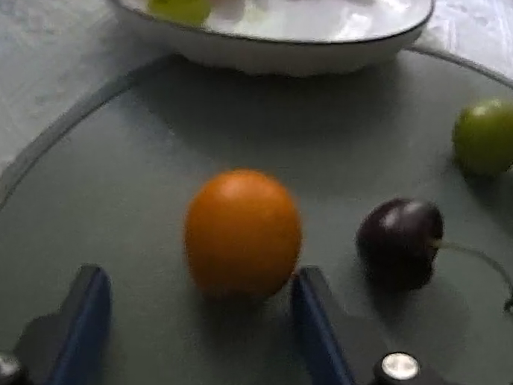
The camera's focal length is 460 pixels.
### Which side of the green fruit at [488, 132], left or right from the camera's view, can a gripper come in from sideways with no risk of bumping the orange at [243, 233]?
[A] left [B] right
B

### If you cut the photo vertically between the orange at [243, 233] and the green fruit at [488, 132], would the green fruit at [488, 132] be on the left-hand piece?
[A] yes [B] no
B

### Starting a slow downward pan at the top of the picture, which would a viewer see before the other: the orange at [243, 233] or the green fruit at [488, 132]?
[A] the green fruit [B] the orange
A

